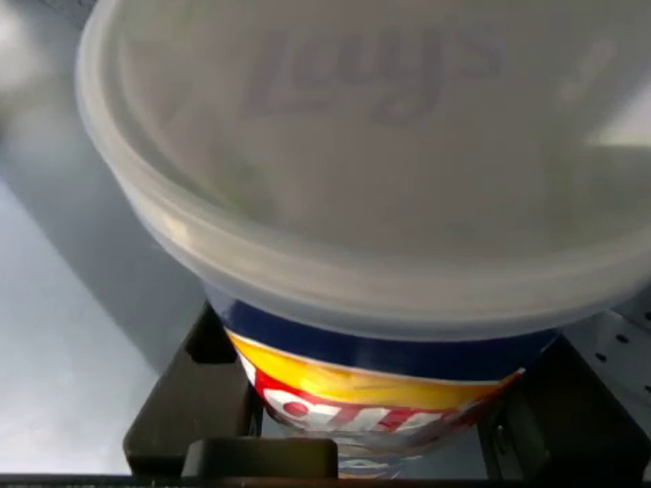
Using depth, how far is the spot at 3,456 from the spot at 87,256 in cm? Answer: 13.4
ok so the spot at 624,323 and the spot at 6,431, which one is further away from the camera in this shot Answer: spot at 6,431
Compare the spot at 21,281 with the spot at 75,427: which one is closer to the camera? Answer: spot at 75,427
Which is at less depth: the spot at 3,456 or the spot at 87,256? Answer: spot at 3,456
Say the depth of the spot at 30,461. I need it in cm. Answer: 25.8
What is the true 3D distance from the spot at 6,431 to the spot at 624,323 in cm? Answer: 34.8
